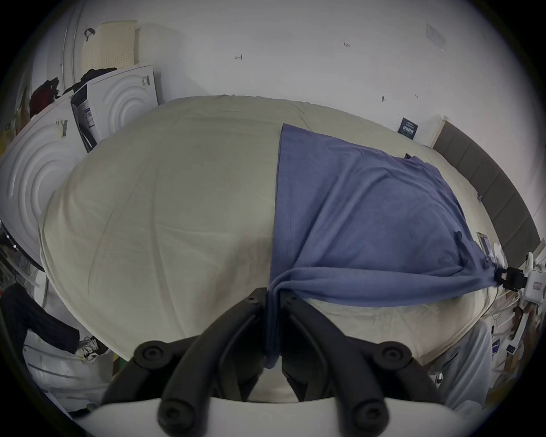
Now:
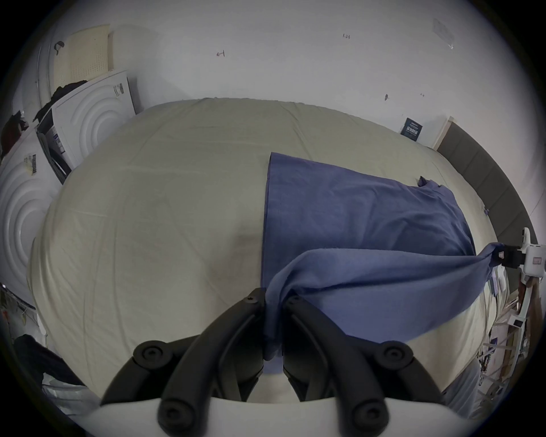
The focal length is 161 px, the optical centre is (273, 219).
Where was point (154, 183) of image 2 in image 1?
[194, 137]
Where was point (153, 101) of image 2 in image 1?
[175, 95]
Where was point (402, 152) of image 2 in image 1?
[393, 140]
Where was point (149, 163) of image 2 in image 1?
[187, 128]
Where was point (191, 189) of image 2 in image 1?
[226, 140]
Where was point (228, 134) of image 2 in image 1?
[250, 116]
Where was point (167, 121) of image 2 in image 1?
[195, 107]
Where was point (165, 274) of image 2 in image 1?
[205, 178]
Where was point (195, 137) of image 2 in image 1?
[223, 116]
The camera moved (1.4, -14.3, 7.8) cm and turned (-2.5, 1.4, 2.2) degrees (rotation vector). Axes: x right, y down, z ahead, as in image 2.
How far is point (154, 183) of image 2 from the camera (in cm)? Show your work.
In image 1: (194, 137)
Lens distortion: too large to triangulate
Depth ≈ 25.0 cm
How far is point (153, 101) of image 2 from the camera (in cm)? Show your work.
In image 1: (175, 95)
Lens distortion: too large to triangulate
Depth ≈ 70.5 cm
